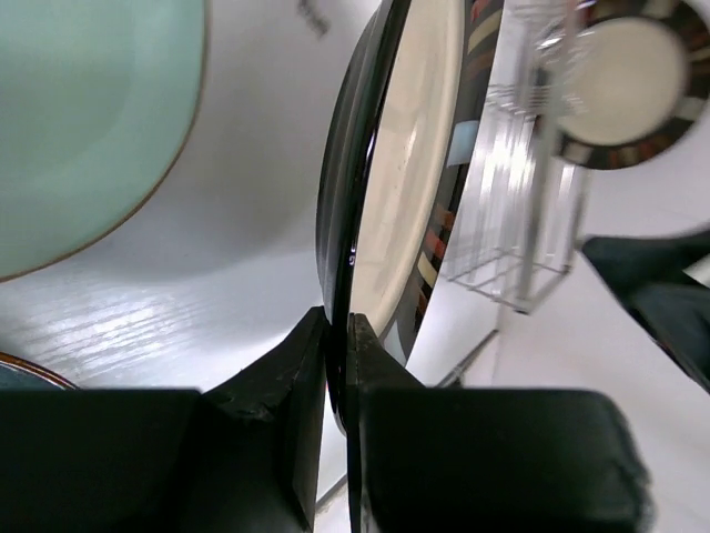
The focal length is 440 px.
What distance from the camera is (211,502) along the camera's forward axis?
0.126 ft

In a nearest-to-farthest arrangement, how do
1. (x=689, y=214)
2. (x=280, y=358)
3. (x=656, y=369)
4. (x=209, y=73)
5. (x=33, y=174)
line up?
(x=280, y=358) → (x=33, y=174) → (x=209, y=73) → (x=689, y=214) → (x=656, y=369)

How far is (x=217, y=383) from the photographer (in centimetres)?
25.9

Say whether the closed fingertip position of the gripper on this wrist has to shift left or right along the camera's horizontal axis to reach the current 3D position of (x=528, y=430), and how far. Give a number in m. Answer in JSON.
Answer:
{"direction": "right", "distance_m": 0.019}

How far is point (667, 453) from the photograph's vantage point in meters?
0.690

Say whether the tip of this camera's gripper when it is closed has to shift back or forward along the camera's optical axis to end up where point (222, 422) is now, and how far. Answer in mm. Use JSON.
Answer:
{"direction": "back", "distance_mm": 109}

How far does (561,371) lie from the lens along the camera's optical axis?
76.5 centimetres

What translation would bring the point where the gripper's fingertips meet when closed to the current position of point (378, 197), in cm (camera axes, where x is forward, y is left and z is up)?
(6.4, -1.8, 5.2)

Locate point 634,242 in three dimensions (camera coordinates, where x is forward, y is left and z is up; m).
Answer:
(0.312, -0.202, 0.020)

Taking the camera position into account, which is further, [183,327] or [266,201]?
[266,201]

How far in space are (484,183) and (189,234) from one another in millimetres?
438

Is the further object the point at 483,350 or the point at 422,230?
the point at 483,350

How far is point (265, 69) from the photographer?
24.0cm

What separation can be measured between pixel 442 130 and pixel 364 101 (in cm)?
14.0

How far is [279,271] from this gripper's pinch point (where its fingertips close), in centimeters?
14.2

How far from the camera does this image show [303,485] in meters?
0.074

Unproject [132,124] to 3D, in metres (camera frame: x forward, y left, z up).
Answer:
(0.173, 0.089, 0.058)

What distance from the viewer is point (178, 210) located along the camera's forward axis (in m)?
0.213

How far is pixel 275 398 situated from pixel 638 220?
0.744 meters

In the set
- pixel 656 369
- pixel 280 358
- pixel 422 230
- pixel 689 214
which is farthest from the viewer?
pixel 656 369

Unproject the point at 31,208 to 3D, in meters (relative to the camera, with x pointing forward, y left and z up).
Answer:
(0.149, 0.112, 0.021)

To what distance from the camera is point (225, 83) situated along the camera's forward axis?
22.1cm

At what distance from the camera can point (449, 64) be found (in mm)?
217

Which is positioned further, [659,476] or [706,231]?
[659,476]

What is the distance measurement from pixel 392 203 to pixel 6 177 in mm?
158

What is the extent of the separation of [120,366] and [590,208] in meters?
0.707

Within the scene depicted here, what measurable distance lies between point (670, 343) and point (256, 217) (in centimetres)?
25.1
